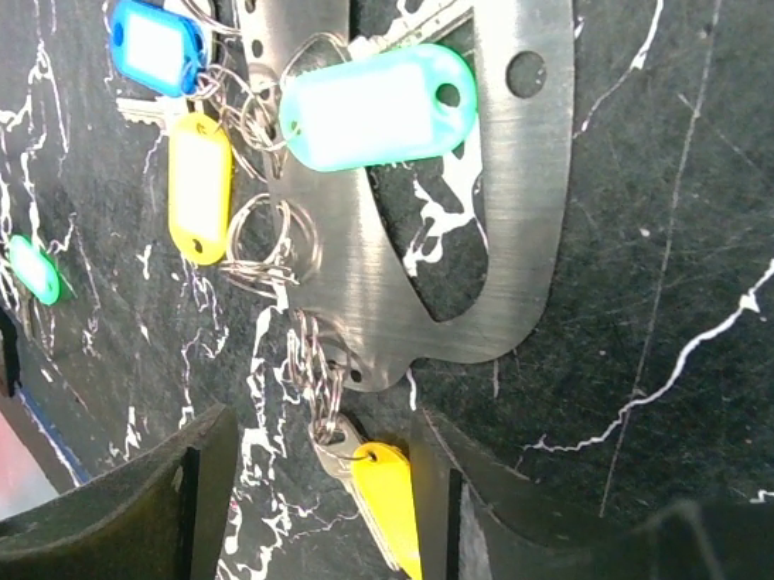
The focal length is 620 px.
Counting pixel rows from the top of the image, which of the blue tag located at 153,47 or the yellow tag located at 198,186 has the lower row index?
the blue tag
In the camera view, does sliding the blue tag located at 153,47 toward the pale green tag located at 378,106 mean moving it left or right?
right
Scanning the image right to left, which of the pale green tag located at 378,106 or the yellow tag located at 198,186 would the arm reach last?
the yellow tag
When the blue tag located at 153,47 is spotted before the yellow-tagged key located at 388,501 during a straight side-to-side glance across the photo, toward which side, right or left, is the glance moving?
right
